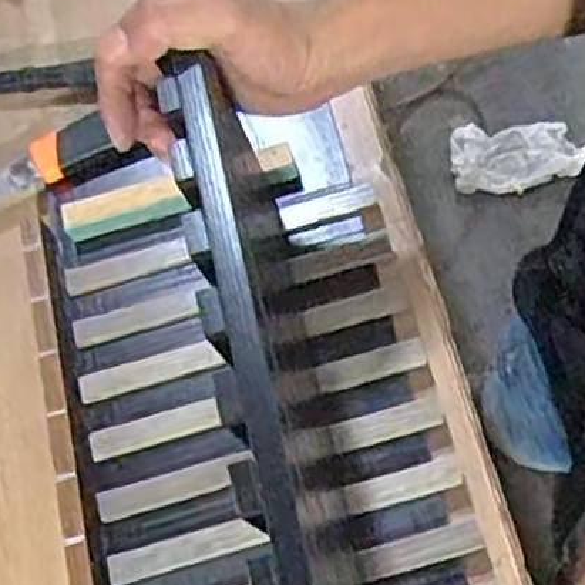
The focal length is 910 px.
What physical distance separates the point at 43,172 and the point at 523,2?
1.083 feet

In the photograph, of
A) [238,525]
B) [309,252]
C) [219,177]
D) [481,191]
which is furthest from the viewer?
[481,191]

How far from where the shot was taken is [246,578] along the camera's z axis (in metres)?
0.510

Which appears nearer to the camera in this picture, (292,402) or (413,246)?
(292,402)

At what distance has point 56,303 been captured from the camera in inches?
22.83

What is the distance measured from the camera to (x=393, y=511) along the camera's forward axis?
512 mm

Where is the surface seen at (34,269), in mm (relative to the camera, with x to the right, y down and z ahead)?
(-159, -14, 585)

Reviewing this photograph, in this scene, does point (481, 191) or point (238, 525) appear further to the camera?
point (481, 191)

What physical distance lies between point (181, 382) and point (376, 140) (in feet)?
0.672

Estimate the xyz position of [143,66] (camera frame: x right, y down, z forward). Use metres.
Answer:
(-0.067, -0.103, 0.425)

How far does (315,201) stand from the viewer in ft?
1.952

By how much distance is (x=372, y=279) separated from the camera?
576 mm

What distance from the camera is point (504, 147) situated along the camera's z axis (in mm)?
1694

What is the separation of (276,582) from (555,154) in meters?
1.360

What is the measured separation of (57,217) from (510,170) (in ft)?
4.041

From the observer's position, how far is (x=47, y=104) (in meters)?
0.665

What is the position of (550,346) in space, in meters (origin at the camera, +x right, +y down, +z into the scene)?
(0.149, 0.031, 0.515)

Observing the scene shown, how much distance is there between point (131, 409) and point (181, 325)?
59mm

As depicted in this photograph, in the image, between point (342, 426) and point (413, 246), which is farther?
point (413, 246)

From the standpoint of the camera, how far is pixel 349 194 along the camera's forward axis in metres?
0.591

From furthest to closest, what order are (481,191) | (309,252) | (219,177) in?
(481,191) > (309,252) > (219,177)

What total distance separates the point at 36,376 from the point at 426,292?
24.2 cm

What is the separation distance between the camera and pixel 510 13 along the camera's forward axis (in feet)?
1.507
